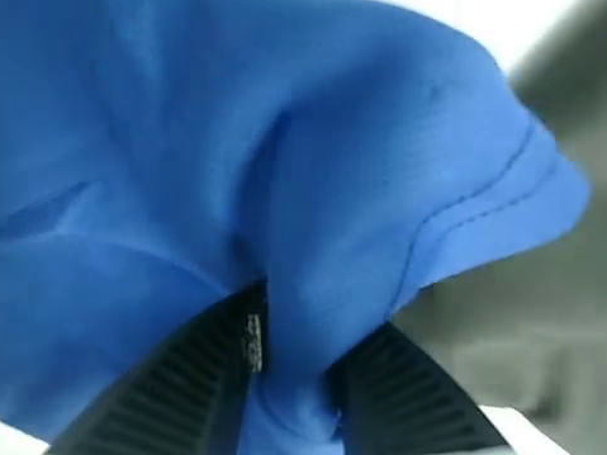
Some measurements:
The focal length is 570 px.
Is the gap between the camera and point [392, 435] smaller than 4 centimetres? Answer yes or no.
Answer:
No
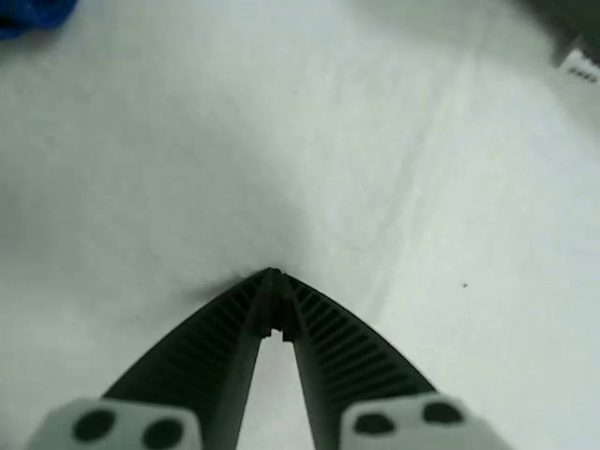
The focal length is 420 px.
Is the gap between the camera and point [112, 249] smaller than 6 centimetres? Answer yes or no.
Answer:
No
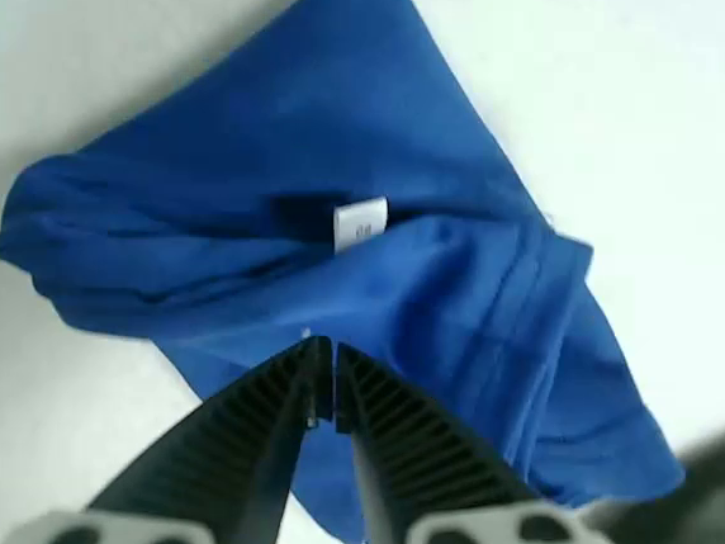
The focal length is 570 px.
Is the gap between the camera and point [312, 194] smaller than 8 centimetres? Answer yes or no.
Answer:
No
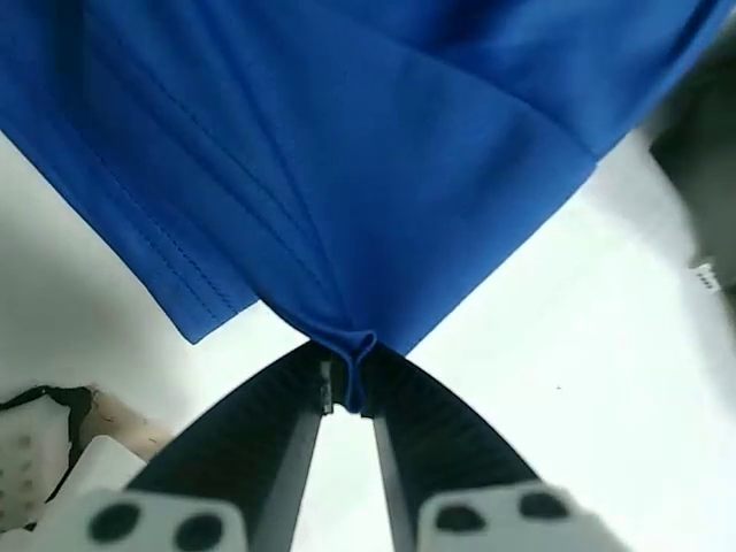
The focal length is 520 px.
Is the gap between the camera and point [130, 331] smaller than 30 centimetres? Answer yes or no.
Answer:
Yes
